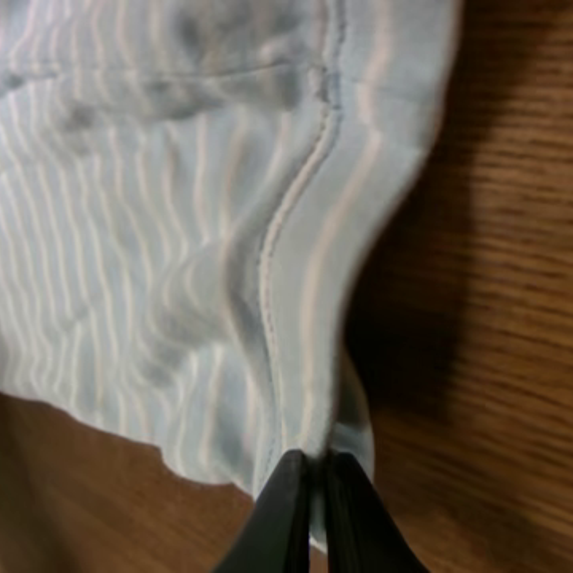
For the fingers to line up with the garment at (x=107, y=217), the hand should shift 5.8 cm left.
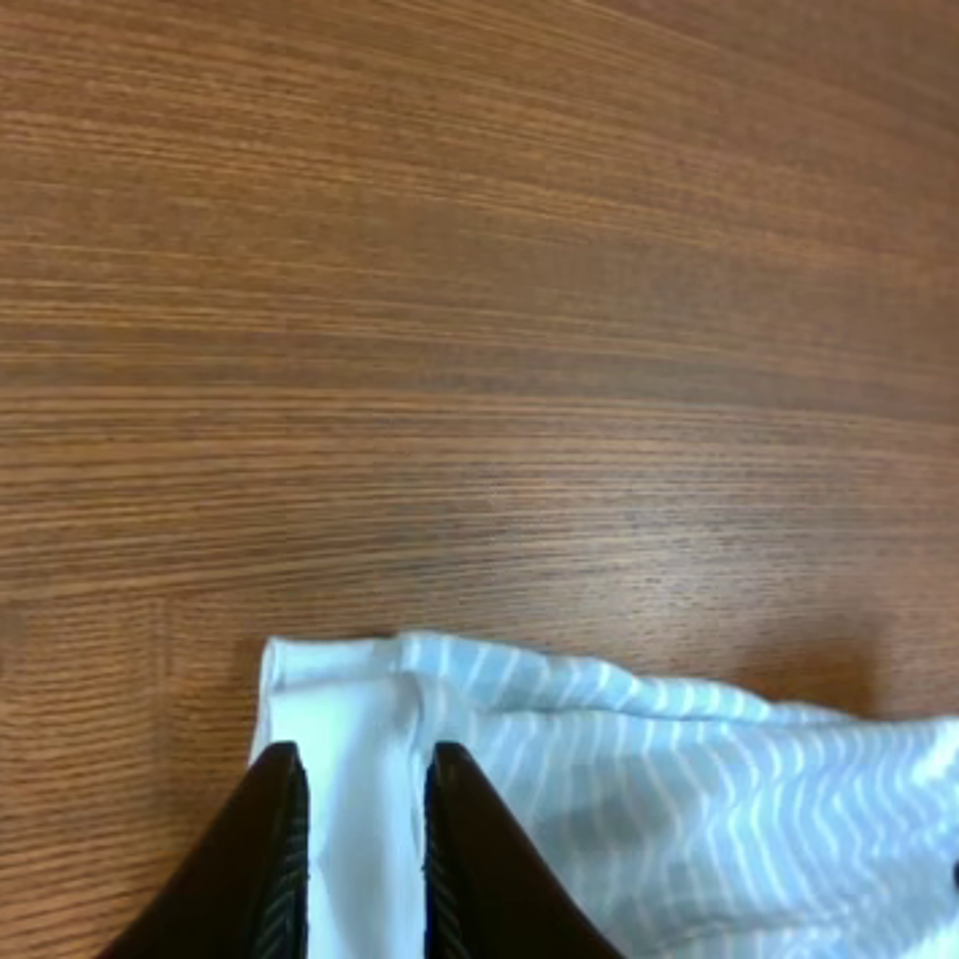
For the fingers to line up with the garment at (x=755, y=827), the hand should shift 11.1 cm right.
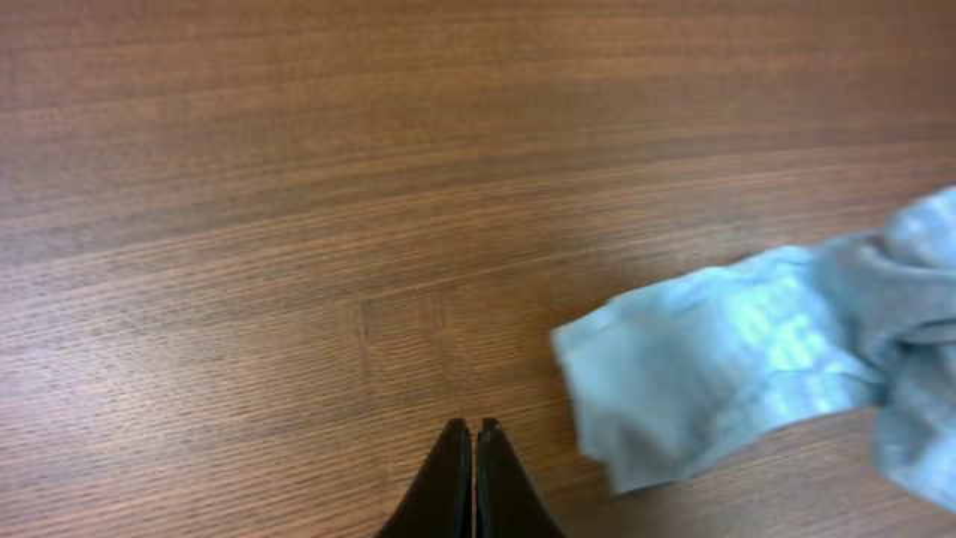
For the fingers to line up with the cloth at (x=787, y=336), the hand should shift 13.4 cm right.
